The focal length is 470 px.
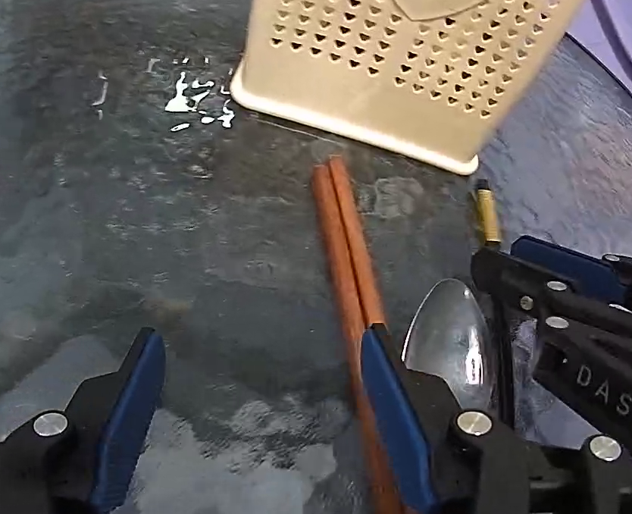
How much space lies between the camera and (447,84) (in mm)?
193

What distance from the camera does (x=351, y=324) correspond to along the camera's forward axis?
16.2 cm

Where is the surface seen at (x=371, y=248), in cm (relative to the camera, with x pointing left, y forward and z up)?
(-2.3, 19.1, 0.3)

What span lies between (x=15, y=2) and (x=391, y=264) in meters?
0.282

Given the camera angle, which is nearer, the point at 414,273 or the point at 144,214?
the point at 144,214

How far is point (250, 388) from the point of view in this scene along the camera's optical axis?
0.473 feet

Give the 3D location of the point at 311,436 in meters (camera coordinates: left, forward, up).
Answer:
(0.000, 0.141, -0.057)

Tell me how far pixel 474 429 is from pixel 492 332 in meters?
0.115

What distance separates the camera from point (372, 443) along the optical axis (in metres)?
0.145

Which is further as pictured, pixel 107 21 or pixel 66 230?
pixel 107 21

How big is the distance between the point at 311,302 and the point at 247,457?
0.061 m

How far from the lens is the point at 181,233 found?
0.168 m

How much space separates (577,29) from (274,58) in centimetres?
66.6

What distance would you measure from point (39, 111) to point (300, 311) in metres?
0.150

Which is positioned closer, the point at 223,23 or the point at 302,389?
the point at 302,389

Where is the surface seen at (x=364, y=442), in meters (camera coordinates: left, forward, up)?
(-0.017, 0.145, -0.061)

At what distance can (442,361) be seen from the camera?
15.2cm

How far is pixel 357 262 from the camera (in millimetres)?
173

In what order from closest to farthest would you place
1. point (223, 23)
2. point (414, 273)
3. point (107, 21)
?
point (414, 273) → point (107, 21) → point (223, 23)

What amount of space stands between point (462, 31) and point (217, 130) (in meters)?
0.118

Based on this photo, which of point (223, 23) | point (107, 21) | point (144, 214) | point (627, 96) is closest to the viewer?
point (144, 214)

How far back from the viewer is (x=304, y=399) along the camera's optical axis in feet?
0.483

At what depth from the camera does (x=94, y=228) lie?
15.8cm
